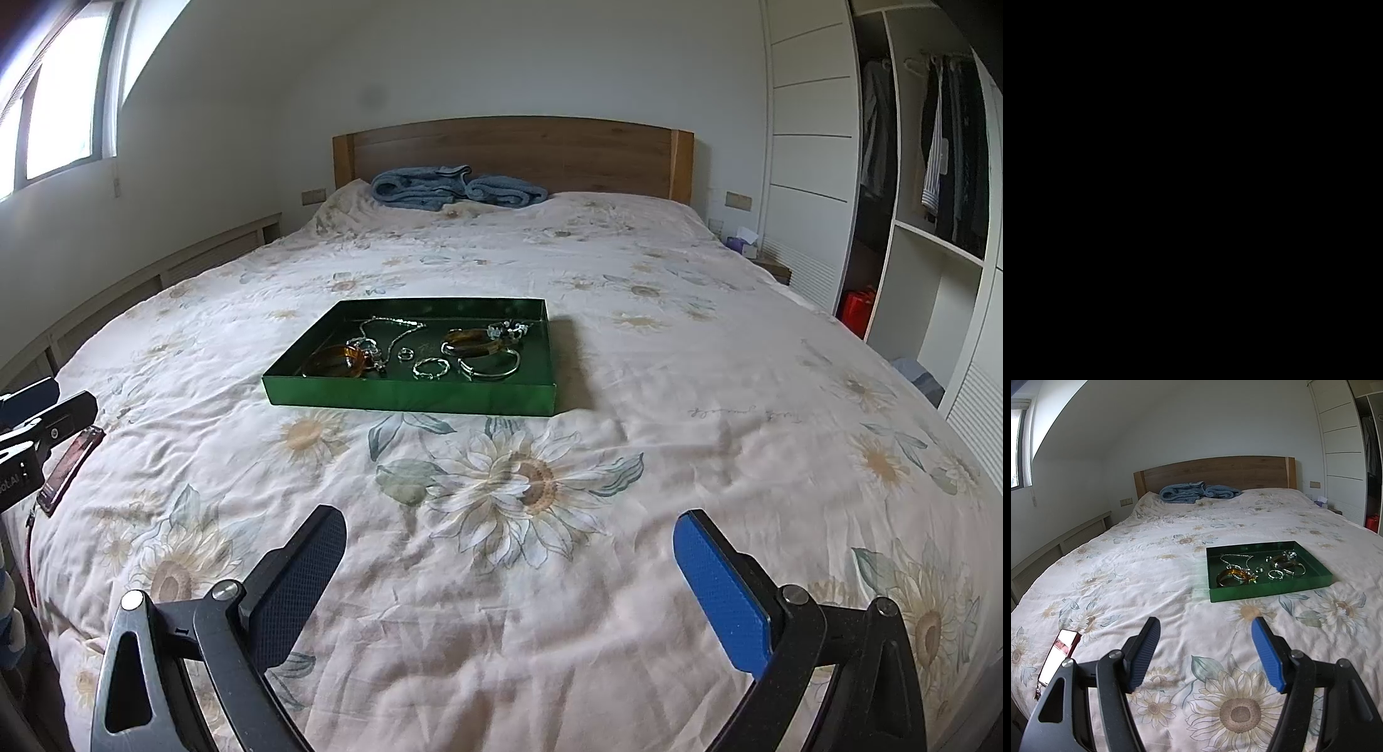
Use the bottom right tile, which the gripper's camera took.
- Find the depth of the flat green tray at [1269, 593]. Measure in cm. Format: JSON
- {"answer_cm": 34.4}
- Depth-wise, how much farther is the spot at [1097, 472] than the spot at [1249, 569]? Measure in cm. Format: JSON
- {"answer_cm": 121.9}
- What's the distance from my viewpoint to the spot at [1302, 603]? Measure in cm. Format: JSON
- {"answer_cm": 30.4}
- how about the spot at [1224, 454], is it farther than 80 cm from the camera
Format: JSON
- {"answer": true}
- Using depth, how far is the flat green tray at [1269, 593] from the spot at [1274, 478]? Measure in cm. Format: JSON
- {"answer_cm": 182.6}
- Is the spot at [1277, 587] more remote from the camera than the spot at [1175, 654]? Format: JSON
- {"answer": true}
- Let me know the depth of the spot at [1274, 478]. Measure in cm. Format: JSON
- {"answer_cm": 166.2}
